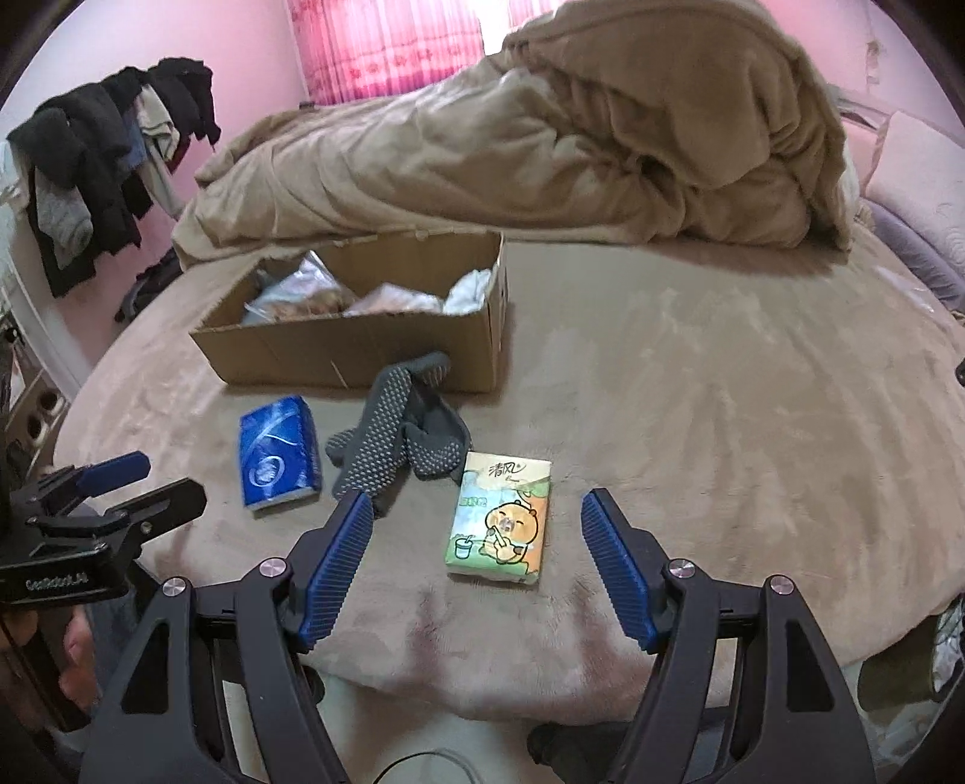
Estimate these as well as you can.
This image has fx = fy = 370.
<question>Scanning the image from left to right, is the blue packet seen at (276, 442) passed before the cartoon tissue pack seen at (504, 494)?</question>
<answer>yes</answer>
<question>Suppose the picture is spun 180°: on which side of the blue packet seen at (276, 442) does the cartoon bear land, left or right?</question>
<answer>left</answer>
